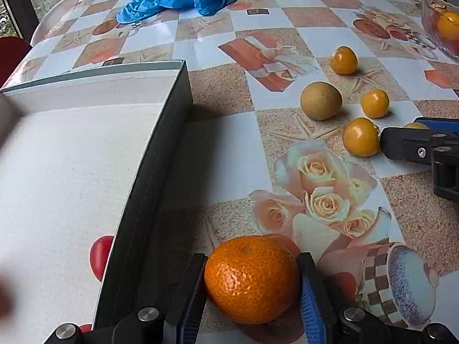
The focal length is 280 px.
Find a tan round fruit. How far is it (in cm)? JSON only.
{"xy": [321, 100], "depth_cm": 16.4}
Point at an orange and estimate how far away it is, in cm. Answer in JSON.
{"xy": [250, 275], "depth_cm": 9.5}
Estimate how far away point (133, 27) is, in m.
0.291
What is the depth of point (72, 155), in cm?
16.9
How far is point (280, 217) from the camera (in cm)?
14.2
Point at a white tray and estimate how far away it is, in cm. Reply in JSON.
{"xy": [39, 180], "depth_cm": 15.8}
